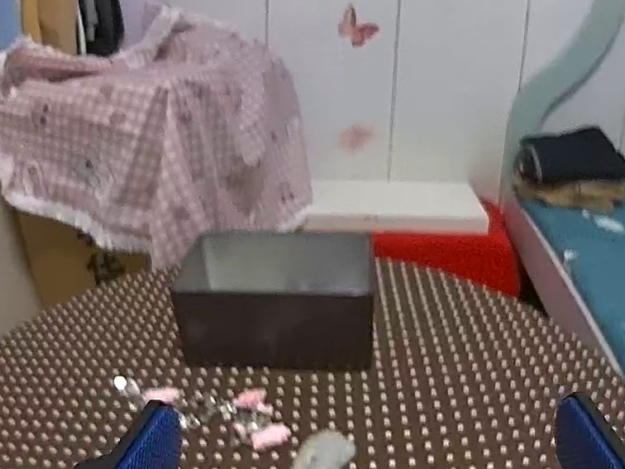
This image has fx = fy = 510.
- For my lab report, what is the width of the dark box at <254, 299>, in mm? Just the number.
= 140
